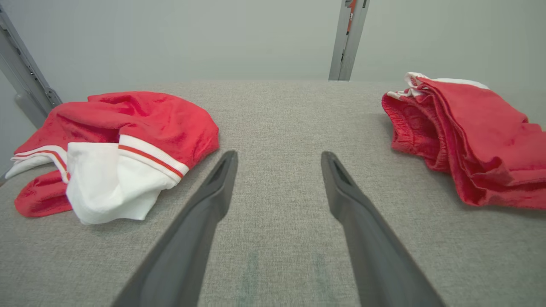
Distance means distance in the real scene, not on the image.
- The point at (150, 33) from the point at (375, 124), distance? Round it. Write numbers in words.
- sixty-six centimetres
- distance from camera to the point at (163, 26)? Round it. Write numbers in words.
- fifty-eight centimetres
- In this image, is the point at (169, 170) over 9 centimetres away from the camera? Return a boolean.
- true
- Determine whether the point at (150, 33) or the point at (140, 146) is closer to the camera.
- the point at (140, 146)
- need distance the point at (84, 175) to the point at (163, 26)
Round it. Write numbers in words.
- fifty-nine centimetres
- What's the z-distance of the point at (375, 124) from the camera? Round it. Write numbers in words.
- twenty-eight centimetres
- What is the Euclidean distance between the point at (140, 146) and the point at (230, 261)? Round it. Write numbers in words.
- twelve centimetres
